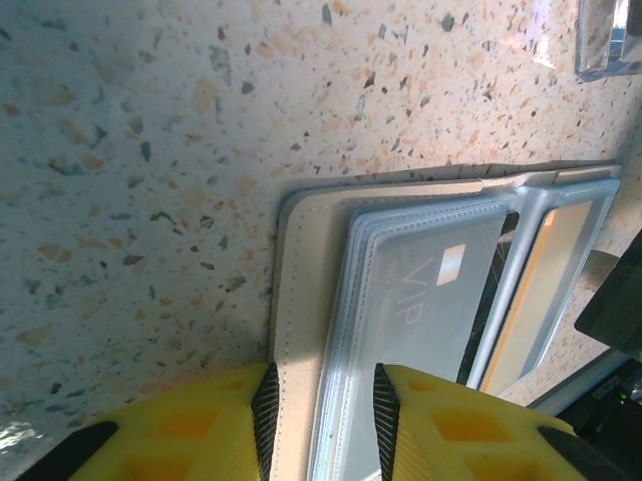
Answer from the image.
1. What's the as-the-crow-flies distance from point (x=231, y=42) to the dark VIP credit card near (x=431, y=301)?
3.0 inches
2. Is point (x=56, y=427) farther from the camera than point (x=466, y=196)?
nope
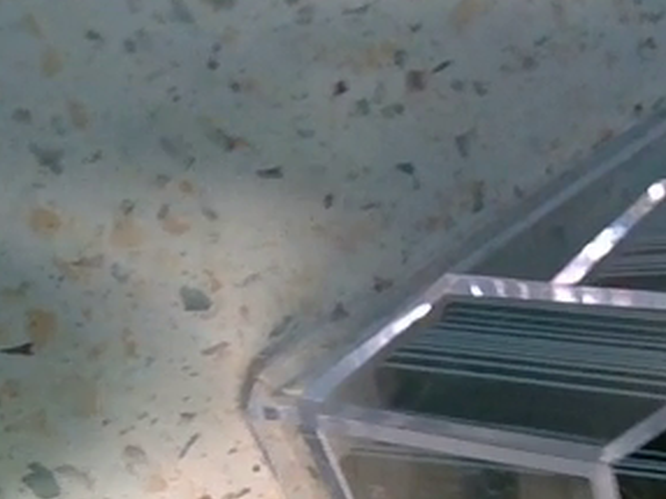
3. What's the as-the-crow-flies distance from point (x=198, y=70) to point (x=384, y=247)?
1.4 inches
